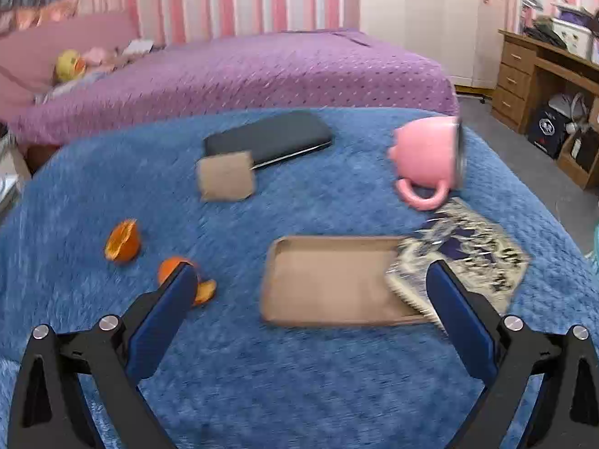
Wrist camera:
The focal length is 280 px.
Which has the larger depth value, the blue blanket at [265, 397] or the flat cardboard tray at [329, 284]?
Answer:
I'd go with the flat cardboard tray.
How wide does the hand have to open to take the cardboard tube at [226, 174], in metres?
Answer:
Around 0.058 m, I'd say.
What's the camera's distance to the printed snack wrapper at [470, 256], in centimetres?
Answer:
The printed snack wrapper at [470, 256] sits about 18.3 cm away.
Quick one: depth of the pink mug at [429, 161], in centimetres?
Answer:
25.3 cm from the camera.
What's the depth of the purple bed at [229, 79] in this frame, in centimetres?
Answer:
Depth: 88.9 cm.
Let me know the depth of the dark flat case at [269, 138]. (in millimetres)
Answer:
It's 341 mm away.
